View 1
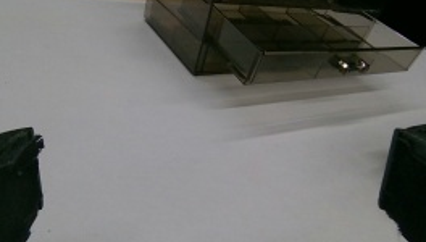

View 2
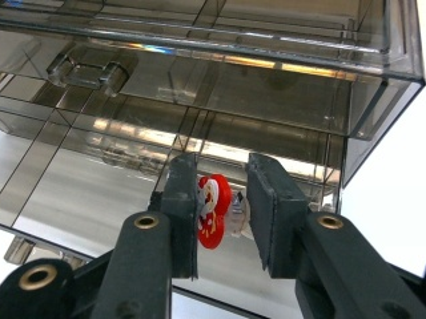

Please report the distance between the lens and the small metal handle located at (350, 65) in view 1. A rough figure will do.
Approx. 33cm.
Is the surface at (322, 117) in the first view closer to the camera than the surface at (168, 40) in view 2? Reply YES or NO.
NO.
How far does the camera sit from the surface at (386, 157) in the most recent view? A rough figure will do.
Approx. 19cm.
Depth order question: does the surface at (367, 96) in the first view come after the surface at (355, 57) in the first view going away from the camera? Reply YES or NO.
YES.
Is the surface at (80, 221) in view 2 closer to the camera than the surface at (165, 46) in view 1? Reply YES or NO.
YES.
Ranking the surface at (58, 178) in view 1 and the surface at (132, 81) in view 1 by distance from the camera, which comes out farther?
The surface at (132, 81) in view 1.
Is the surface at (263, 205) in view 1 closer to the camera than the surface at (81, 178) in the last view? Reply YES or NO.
NO.
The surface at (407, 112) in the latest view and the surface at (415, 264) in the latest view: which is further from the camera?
The surface at (407, 112) in the latest view.
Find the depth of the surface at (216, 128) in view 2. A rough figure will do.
Approx. 21cm.
